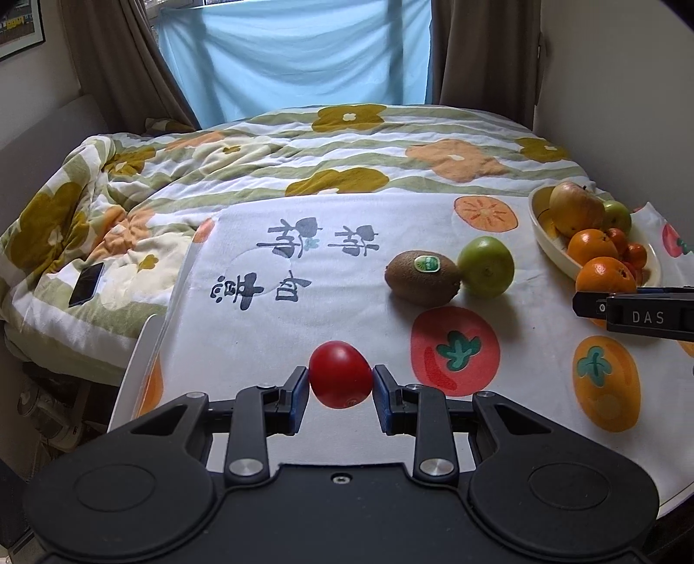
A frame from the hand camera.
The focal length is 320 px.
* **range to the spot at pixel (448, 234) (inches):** 13.4
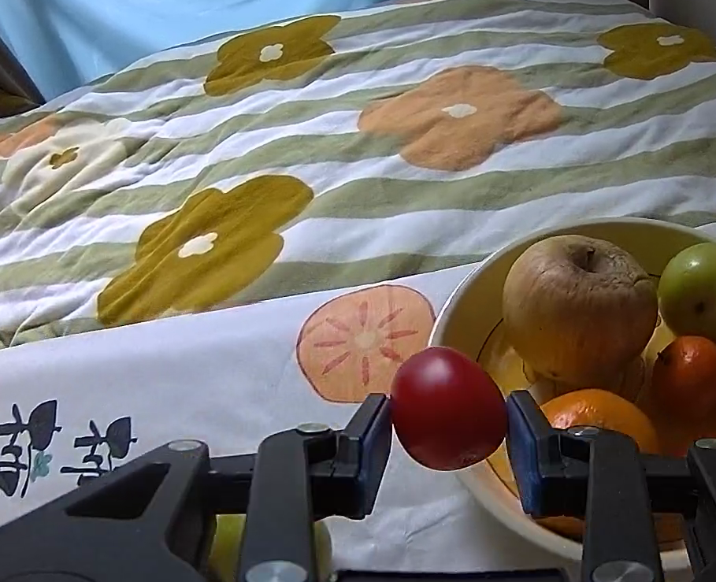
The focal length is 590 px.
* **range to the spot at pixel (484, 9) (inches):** 41.1
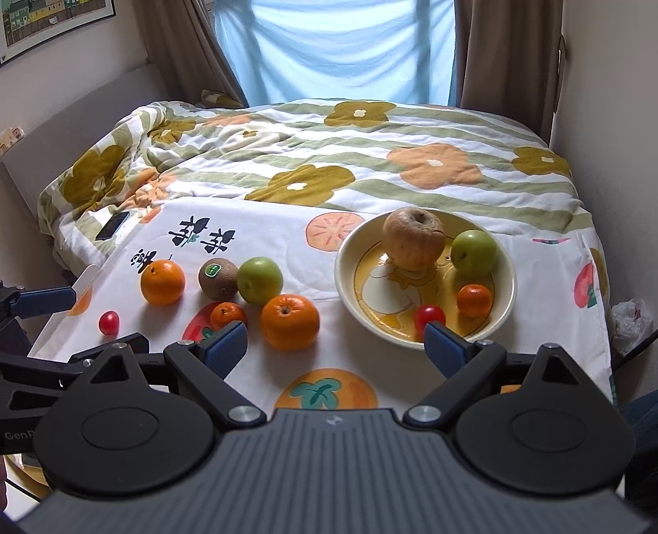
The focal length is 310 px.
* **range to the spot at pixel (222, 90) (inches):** 62.6
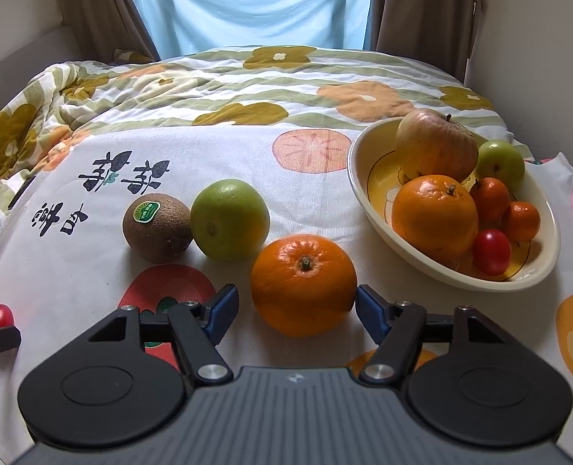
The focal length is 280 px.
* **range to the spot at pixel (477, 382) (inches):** 1.8
